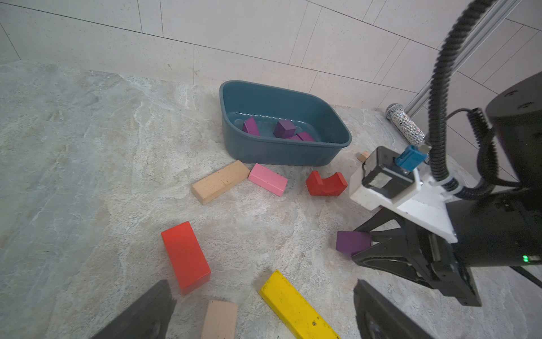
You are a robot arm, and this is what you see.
The straight-line distance between the gripper tips and the storage bin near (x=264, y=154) is 25.0cm.
The left/right gap between the gripper fingers and the red arch measures 10.5cm right.
